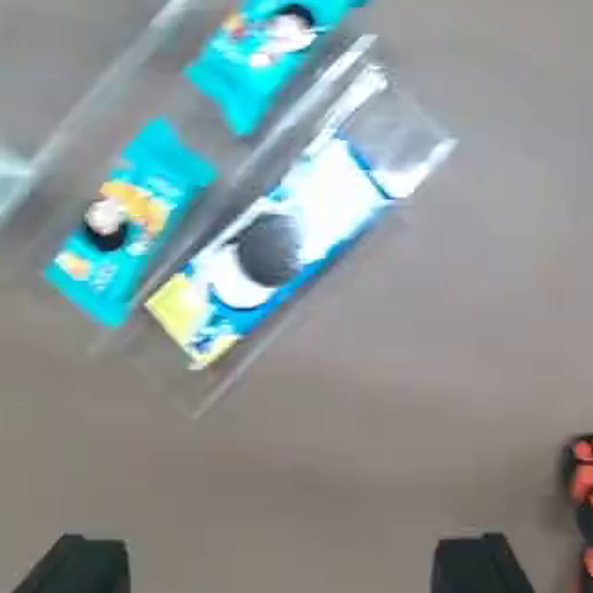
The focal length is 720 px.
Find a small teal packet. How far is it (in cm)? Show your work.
Position in the image: (270, 36)
Endpoints: (249, 0), (310, 55)
Apparent span = sqrt((310 - 249)^2 + (55 - 0)^2) = 82 px
Physical span ≈ 4.8 cm
Depth = focal length * physical span / apparent span = 720 * 4.8 / 82 = 42.1 cm
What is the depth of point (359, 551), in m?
0.588
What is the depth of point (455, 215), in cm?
55.5
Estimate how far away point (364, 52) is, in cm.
54.5
